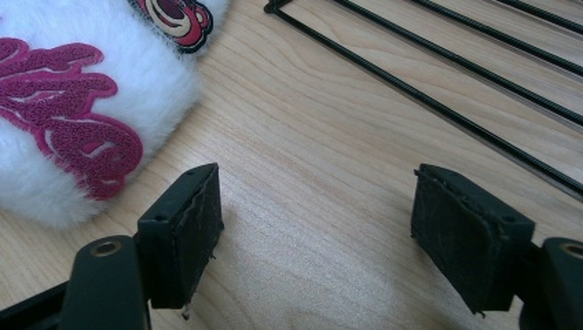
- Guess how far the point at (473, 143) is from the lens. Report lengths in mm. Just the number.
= 122
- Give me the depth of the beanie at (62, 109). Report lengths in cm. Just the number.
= 10.0
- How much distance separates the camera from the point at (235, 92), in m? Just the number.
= 0.138
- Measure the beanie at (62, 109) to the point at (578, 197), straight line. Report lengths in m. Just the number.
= 0.186
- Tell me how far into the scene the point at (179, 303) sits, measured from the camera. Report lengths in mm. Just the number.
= 66
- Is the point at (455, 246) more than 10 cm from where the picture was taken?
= no
